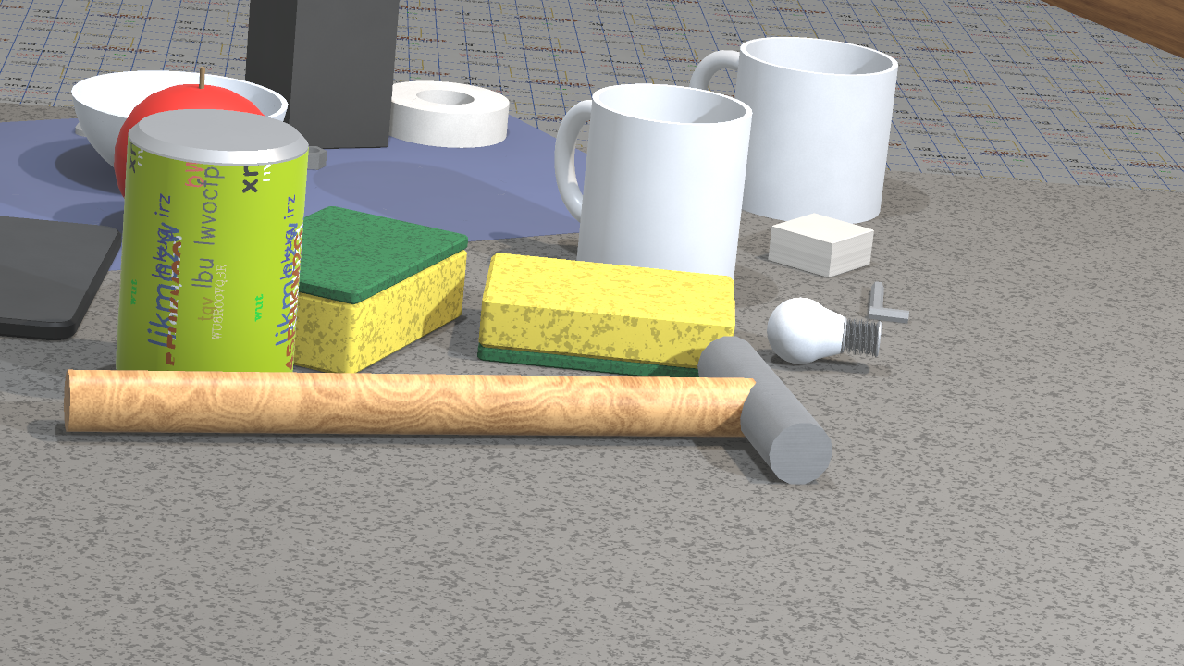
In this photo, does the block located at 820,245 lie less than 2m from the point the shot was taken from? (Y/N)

Y

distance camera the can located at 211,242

around 1.36m

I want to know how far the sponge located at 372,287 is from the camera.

around 1.44m

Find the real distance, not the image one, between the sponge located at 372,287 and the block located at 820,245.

around 0.30m

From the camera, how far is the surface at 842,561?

around 1.29m

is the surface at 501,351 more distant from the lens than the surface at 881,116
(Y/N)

N

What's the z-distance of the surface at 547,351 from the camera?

around 1.48m

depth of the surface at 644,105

around 1.62m

